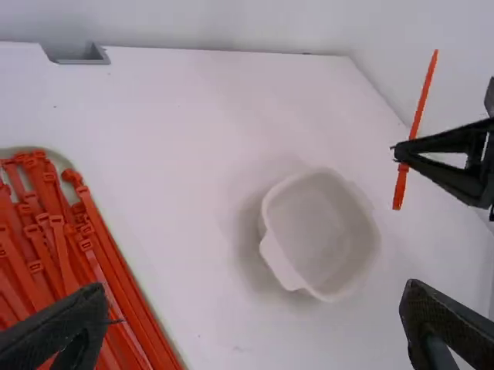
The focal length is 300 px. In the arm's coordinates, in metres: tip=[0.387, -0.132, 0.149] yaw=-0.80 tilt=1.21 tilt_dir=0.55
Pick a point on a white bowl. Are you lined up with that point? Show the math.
White bowl: pixel (272, 248)
Spot straight below the gripper: below the image
Error right in the image ≈ 0.102 m
Error up in the image ≈ 0.111 m
Image right, in the arm's axes = (cos(yaw), sin(yaw)) = (cos(-0.80), sin(-0.80)) = (0.697, -0.717)
Image up, in the arm's axes = (-sin(yaw), cos(yaw)) = (0.717, 0.697)
Move = error right * image right + error up * image up = 0.102 * (0.697, -0.717) + 0.111 * (0.717, 0.697) = (0.151, 0.004) m
Goal = tip + move = (0.387, -0.132) + (0.151, 0.004) = (0.538, -0.128) m
Length of the move = sqrt(0.151^2 + 0.004^2) = 0.151 m
Lined up (within 0.02 m)? 0.151 >= 0.02, so no
